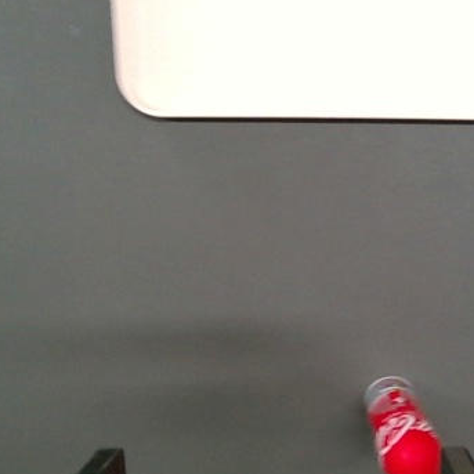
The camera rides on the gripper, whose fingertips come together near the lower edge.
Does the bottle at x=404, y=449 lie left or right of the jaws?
right
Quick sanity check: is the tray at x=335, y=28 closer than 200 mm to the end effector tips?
No.
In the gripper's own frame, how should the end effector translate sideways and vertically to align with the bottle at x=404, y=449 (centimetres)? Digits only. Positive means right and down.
[8.3, 11.9]
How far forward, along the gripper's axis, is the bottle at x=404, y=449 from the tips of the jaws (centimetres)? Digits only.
25.3
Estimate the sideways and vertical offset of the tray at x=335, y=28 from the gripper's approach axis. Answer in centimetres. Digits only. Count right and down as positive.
[2.9, -22.3]
